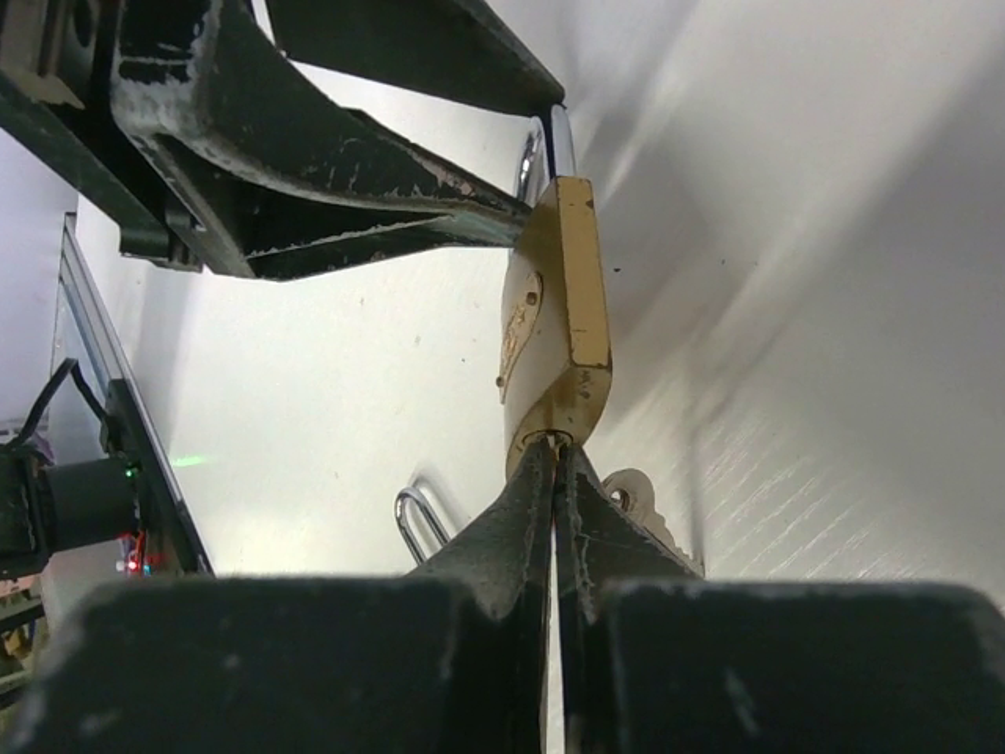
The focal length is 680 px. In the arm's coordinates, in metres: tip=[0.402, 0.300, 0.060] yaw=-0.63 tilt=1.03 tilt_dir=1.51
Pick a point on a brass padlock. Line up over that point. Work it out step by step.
Brass padlock: pixel (553, 380)
Where the gripper would land: (676, 430)
Gap right in the picture ≈ 0.009 m (measured in the arm's xy plane; from this camera angle, the point appears left of the landing spot)
Gap up in the picture ≈ 0.016 m
Picture right, in the arm's axes = (cos(yaw), sin(yaw)) = (cos(-0.63), sin(-0.63)) = (0.808, -0.589)
Picture up, in the arm's axes = (-sin(yaw), cos(yaw)) = (0.589, 0.808)
Move = gap right * picture right + gap up * picture up = 0.009 * (0.808, -0.589) + 0.016 * (0.589, 0.808) = (0.017, 0.008) m
Goal = tip + move = (0.402, 0.300) + (0.017, 0.008) = (0.419, 0.308) m
Length of the move = sqrt(0.017^2 + 0.008^2) = 0.019 m
Lined up to begin with (within 0.02 m)? 0.019 < 0.02, so yes
